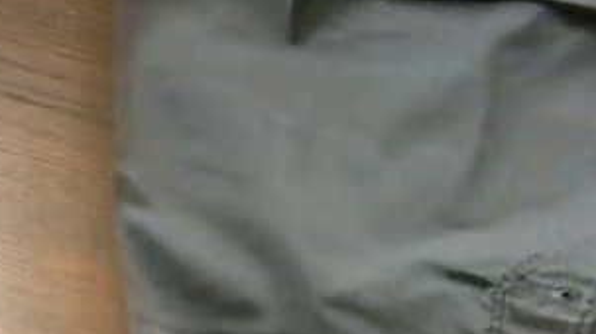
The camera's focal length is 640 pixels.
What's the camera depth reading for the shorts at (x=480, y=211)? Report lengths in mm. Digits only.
209
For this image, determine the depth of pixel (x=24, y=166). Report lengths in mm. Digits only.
223
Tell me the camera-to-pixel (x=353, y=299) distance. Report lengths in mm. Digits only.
221
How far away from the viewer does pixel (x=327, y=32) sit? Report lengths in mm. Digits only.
194
